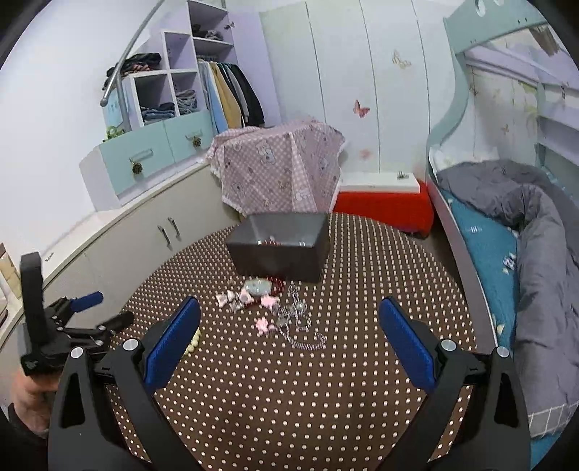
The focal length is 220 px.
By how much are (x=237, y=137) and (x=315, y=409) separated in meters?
1.270

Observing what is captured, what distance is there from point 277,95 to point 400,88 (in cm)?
92.2

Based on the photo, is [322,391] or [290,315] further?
[290,315]

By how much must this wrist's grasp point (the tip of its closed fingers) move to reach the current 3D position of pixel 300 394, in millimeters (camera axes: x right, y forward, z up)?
(11, 57, -124)

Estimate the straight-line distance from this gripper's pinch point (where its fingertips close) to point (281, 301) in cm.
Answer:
18.3

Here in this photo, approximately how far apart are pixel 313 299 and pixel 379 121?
1.538 meters

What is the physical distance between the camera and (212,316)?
0.974 ft

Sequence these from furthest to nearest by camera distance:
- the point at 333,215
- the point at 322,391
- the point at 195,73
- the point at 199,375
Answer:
the point at 195,73, the point at 333,215, the point at 199,375, the point at 322,391

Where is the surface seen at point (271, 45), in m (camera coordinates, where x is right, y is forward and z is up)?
(-0.126, 1.238, 1.453)

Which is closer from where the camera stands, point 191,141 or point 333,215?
point 333,215

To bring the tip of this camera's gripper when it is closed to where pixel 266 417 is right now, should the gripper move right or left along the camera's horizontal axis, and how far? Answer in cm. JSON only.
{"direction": "left", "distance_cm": 2.2}

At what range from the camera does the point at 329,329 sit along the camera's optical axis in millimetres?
249

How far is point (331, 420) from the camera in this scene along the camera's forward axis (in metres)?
0.155

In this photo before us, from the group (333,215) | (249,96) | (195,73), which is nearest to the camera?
(333,215)

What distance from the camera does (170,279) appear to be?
388 mm

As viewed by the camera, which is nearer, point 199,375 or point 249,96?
point 199,375

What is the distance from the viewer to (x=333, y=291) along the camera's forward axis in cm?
30.1

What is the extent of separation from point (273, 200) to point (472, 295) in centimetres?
101.9

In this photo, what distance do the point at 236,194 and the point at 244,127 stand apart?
0.445m

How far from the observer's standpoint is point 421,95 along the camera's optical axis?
113.1cm

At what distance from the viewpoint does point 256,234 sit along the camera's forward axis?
338 millimetres

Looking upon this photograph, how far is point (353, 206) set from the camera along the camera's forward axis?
1446 millimetres

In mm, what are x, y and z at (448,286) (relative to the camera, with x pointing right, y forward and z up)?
(229, 254, -72)

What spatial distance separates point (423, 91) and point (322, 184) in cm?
104.3

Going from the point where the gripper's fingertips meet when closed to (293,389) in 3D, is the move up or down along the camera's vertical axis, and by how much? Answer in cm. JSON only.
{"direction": "down", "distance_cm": 12.1}

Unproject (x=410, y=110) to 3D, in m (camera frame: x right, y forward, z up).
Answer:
(0.864, 1.230, 0.888)

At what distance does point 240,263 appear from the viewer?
350mm
